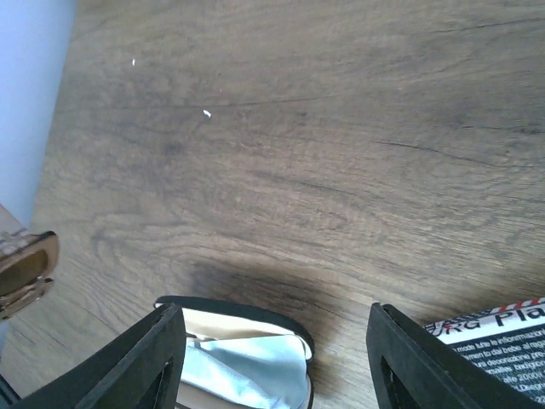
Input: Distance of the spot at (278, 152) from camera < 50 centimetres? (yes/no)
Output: Yes
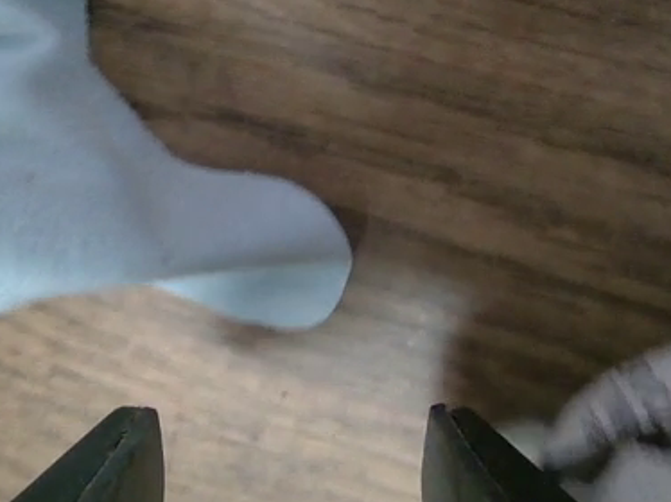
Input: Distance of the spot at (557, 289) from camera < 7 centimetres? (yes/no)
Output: No
